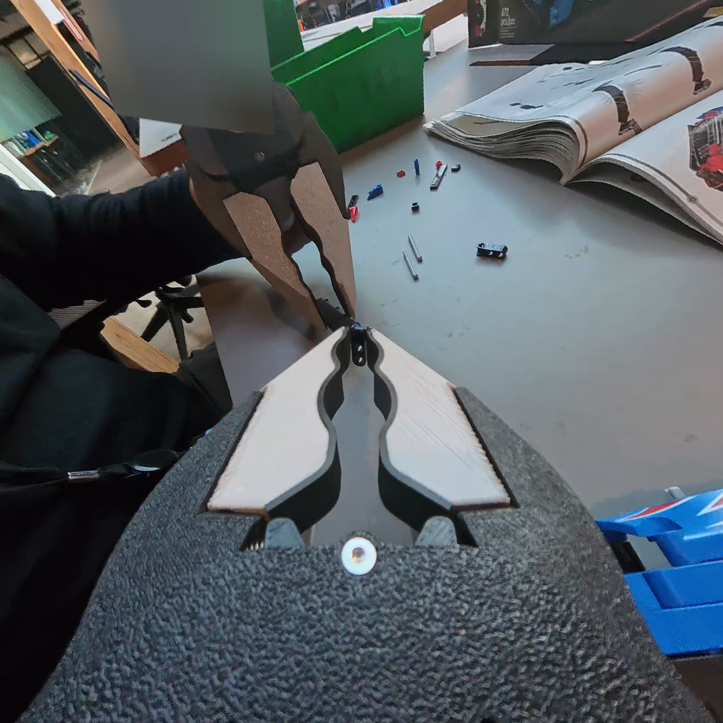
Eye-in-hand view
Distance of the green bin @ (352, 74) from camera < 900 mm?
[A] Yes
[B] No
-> A
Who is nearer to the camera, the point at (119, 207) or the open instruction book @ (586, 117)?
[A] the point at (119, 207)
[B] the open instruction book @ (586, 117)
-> B
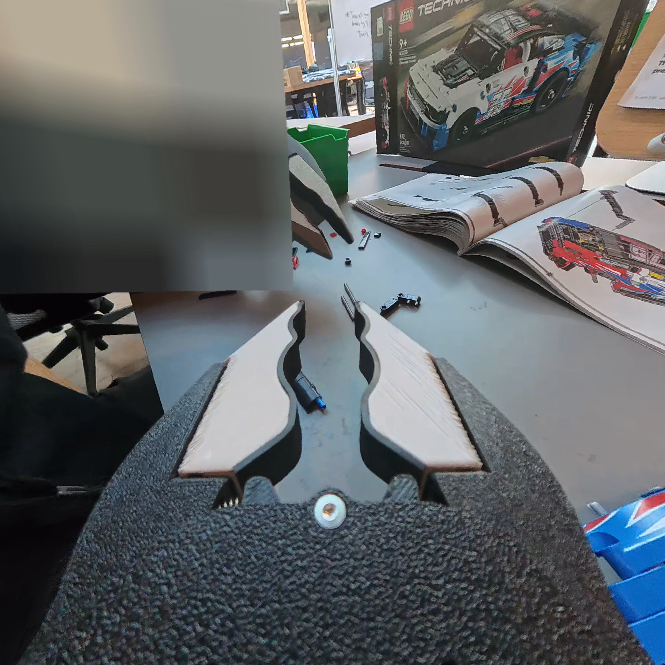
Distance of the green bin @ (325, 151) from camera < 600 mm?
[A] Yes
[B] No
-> A
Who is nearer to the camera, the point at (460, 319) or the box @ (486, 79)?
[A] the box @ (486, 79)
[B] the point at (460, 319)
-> B
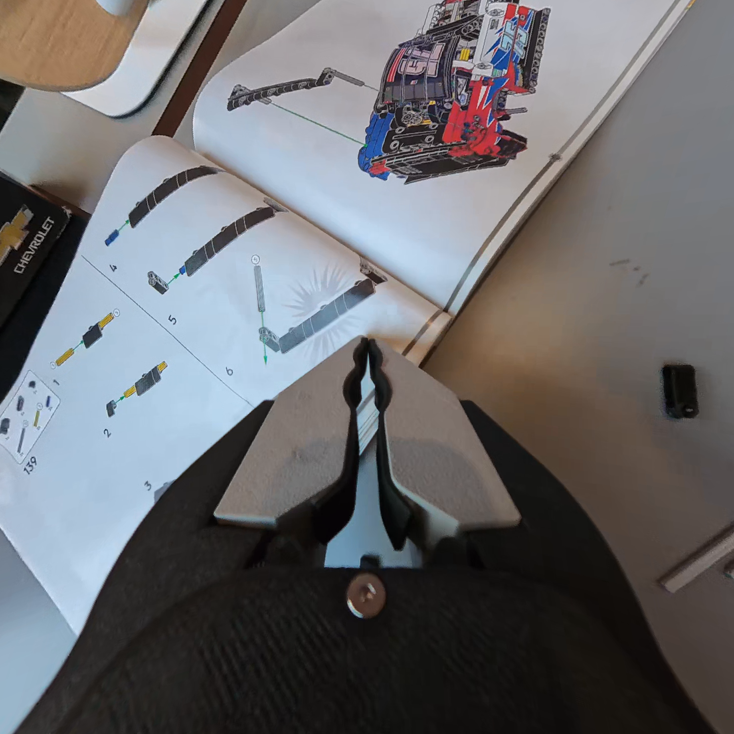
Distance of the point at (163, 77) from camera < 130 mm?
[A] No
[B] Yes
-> A
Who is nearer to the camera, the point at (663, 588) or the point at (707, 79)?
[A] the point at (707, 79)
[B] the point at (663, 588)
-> B
